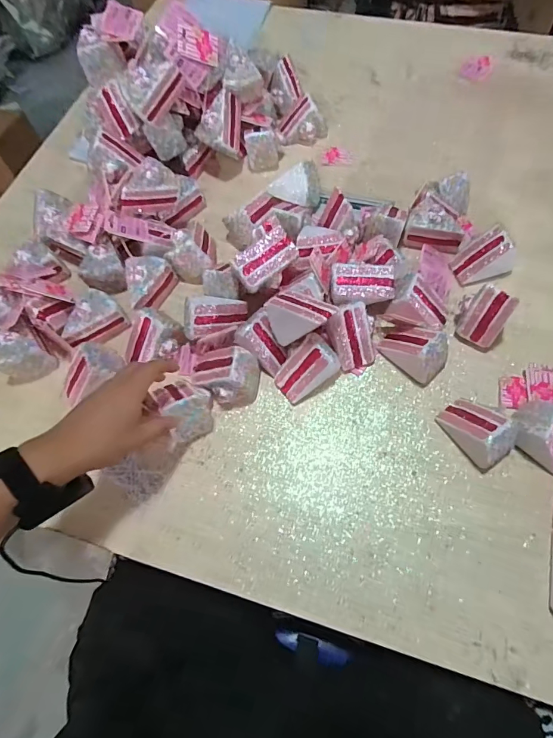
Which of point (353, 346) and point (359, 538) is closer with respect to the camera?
point (359, 538)

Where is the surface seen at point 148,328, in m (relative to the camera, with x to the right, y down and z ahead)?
(-0.177, -0.056, 0.578)

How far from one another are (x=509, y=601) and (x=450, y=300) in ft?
1.326

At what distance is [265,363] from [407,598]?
337mm

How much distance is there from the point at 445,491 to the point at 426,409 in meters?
0.110

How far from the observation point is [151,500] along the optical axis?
533 millimetres

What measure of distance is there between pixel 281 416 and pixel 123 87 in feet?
1.769

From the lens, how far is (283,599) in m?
0.468

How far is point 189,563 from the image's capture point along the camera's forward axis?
496 millimetres

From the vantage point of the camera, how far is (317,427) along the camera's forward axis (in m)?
0.553

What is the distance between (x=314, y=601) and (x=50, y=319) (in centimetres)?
49.9

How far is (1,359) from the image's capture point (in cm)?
57.7

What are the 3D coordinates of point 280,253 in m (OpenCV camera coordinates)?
(0.008, -0.159, 0.558)

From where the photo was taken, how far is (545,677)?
406 millimetres

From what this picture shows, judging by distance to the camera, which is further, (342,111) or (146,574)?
(342,111)

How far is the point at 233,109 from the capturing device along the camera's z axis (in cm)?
68.7

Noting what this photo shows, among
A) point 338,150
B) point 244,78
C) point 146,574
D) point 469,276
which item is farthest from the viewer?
point 338,150

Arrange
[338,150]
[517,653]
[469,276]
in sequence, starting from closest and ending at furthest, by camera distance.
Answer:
[517,653], [469,276], [338,150]

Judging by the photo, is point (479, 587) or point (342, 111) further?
point (342, 111)

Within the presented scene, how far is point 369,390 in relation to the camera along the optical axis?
0.560m

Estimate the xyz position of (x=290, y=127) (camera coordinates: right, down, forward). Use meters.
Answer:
(0.029, -0.449, 0.747)

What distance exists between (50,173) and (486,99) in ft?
2.793

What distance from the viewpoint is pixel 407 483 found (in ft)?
1.674
